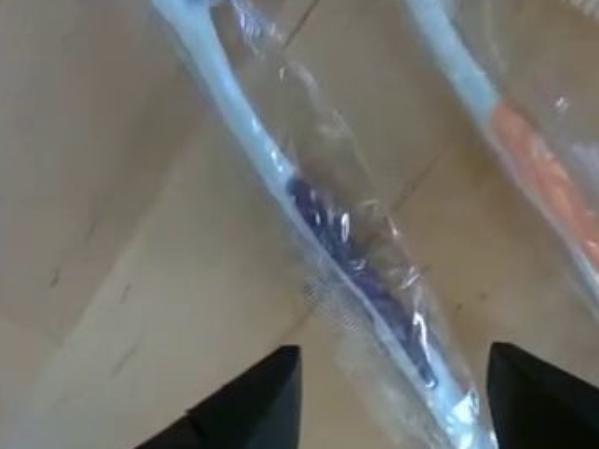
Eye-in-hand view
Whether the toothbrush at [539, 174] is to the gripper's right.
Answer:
Yes.
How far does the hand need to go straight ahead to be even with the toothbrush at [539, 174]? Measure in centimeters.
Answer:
I'd say 3.1 centimeters.
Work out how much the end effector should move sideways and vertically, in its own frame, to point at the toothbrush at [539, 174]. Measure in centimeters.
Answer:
Go 3.2 centimeters to the right and 3.4 centimeters up.
